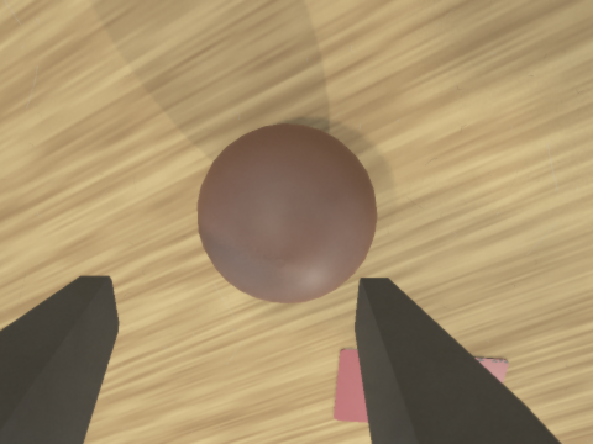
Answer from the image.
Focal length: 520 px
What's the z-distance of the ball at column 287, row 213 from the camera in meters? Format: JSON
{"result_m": 0.163}

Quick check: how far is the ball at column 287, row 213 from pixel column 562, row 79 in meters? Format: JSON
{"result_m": 0.121}

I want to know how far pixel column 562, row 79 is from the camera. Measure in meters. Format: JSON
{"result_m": 0.200}

